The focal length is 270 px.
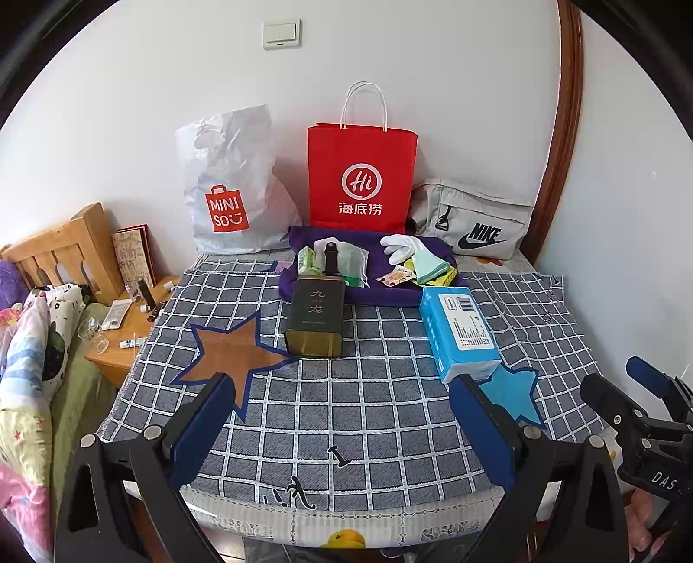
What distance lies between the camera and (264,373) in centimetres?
36.2

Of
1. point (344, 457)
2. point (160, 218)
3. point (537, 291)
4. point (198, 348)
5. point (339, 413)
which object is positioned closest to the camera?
point (344, 457)

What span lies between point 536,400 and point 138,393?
62.5 centimetres

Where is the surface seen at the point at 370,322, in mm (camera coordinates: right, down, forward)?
(47, 36, 448)

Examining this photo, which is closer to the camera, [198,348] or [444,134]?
[198,348]

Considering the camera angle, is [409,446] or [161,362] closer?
[409,446]

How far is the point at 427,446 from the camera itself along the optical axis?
0.29 metres

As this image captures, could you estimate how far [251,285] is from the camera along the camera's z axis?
502 mm

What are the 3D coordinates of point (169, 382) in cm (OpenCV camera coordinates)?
(-25.7, 12.2, 32.4)

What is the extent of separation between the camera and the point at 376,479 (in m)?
0.26

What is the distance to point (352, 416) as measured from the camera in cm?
32.3

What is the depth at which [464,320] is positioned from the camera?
37.9cm

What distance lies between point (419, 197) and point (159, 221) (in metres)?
0.77

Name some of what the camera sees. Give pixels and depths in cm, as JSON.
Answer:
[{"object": "white glove", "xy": [403, 247], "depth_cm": 55.1}, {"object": "white Miniso bag", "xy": [230, 186], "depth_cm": 43.7}, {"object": "mint cloth", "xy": [431, 264], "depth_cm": 47.4}, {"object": "red paper bag", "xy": [362, 178], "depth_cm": 52.4}, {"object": "wooden nightstand", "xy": [126, 334], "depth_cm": 58.6}, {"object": "blue tissue pack", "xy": [459, 334], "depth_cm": 35.9}]

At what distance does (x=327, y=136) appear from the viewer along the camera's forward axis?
18.30 inches

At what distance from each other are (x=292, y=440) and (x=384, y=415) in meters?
0.12

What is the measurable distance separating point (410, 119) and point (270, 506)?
0.79 meters

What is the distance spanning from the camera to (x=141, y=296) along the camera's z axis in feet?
2.23
